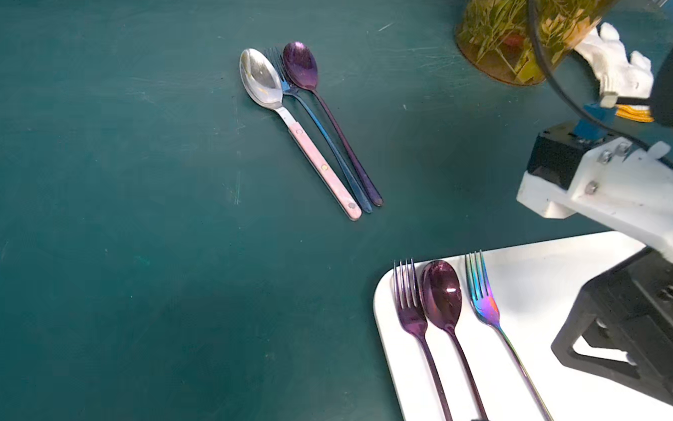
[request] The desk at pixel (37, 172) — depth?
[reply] 26.7 cm.
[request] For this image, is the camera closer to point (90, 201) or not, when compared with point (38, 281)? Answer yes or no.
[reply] No.
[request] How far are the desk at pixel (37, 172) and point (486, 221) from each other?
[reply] 41.6 cm.
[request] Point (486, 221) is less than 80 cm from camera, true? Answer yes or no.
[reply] Yes.
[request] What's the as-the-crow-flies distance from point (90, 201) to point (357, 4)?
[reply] 40.8 cm.
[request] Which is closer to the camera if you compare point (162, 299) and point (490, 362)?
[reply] Point (162, 299).
